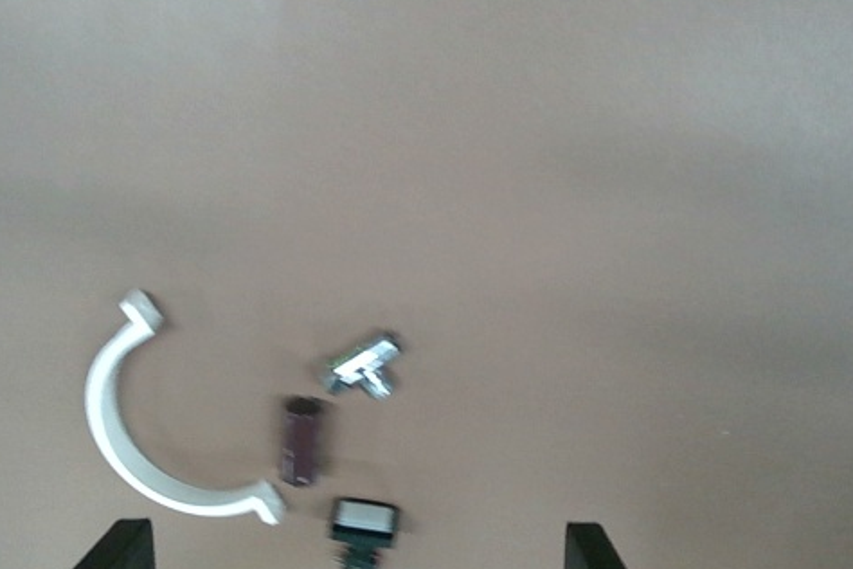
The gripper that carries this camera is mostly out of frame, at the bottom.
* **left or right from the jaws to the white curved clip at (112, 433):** left
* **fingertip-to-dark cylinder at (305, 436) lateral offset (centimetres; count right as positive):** -6.1
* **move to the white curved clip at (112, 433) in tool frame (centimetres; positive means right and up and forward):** -21.1, -7.2, 35.8
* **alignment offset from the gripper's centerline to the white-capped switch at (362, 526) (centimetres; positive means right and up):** -2.1, -13.9
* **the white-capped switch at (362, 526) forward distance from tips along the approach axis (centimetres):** 34.5
